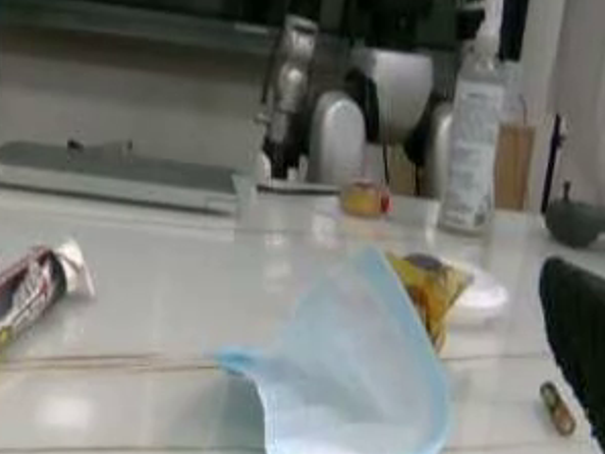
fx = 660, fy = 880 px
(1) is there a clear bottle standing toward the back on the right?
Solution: yes, there is
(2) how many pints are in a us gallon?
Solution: 8 pints
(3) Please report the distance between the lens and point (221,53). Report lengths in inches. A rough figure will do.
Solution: Roughly 101 in from the viewpoint.
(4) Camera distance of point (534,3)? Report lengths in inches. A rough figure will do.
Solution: Somewhere near 102 in.
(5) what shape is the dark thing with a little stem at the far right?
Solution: roundish, like a fruit
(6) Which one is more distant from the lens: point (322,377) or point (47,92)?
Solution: Point (47,92).
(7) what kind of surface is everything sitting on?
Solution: it's all on a shiny, whitish tabletop.
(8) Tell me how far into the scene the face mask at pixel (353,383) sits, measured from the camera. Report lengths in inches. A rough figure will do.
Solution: Its depth is about 14 in.
